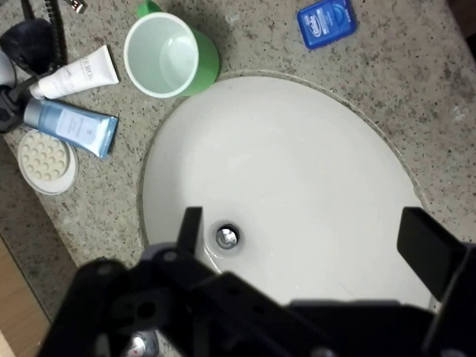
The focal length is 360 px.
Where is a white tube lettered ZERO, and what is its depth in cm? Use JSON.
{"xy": [88, 73], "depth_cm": 44.0}
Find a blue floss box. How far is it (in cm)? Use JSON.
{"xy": [326, 19], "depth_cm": 36.4}
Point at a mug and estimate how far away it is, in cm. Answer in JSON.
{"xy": [170, 52], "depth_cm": 40.3}
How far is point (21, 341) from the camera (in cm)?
41.2
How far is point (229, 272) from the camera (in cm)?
9.9
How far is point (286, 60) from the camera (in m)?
0.398
